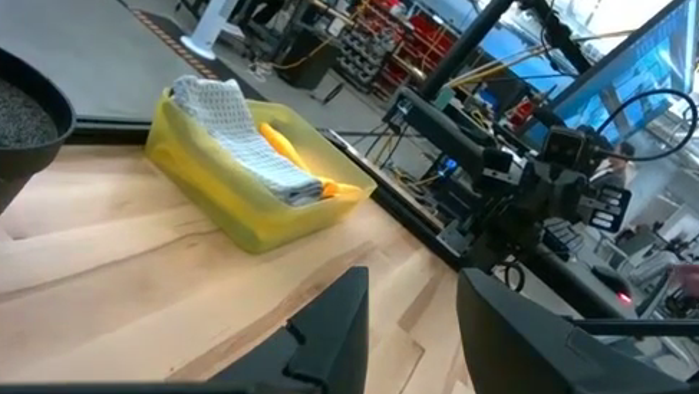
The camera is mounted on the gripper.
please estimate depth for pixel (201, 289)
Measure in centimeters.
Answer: About 37.8 cm from the camera.
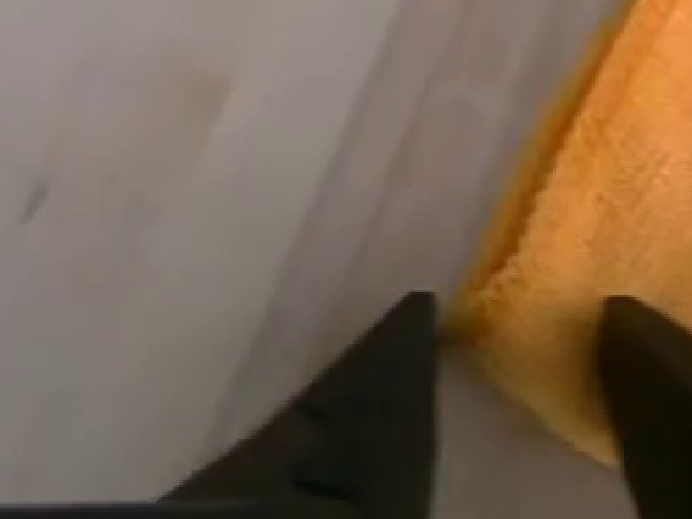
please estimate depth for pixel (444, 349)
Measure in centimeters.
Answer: About 10.3 cm from the camera.
